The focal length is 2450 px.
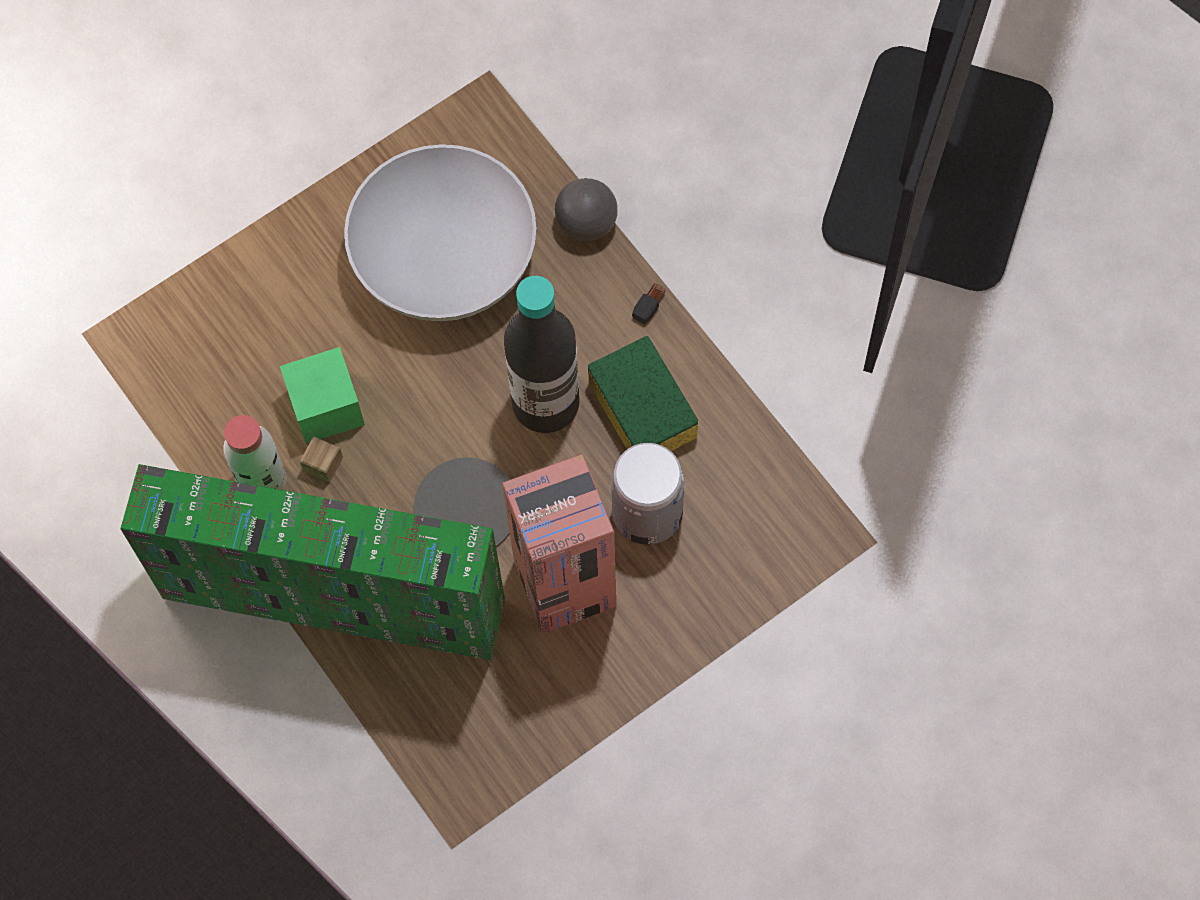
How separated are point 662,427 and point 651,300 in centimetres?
13.4

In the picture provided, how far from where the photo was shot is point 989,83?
2263mm

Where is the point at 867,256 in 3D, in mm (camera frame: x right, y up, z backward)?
(241, 174, -2204)

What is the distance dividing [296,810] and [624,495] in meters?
0.379

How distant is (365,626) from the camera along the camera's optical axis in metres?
2.059

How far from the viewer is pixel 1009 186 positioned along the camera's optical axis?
7.300ft

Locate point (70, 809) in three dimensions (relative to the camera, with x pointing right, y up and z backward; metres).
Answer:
(-0.643, -0.437, -2.971)

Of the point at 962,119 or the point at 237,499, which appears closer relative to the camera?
the point at 237,499

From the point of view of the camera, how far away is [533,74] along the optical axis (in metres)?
2.286

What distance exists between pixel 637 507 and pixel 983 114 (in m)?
0.528

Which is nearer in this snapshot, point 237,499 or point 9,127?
point 237,499

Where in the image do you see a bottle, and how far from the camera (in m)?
(253,454), 2.047 m

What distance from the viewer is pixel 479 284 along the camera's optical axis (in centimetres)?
220.2

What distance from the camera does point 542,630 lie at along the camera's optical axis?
6.824ft

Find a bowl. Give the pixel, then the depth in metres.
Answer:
(440, 232), 2.223 metres

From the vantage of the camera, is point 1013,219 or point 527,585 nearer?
point 527,585

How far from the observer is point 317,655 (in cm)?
208.6

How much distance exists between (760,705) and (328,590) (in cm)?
38.0

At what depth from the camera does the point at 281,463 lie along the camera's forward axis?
2115 mm
